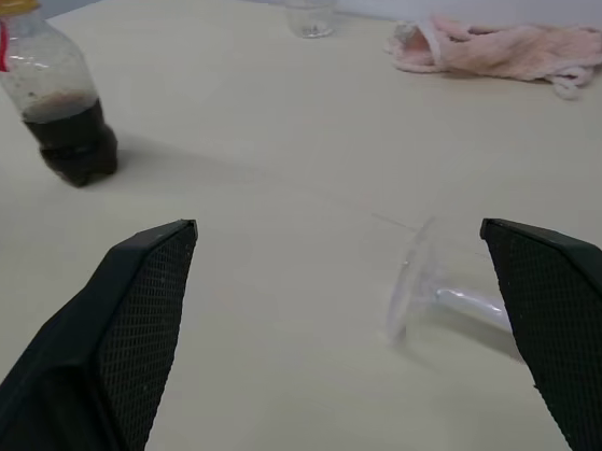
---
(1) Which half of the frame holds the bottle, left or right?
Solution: left
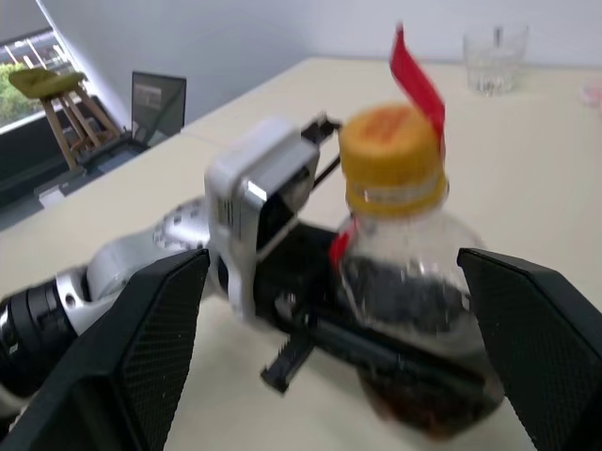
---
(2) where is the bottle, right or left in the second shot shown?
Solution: right
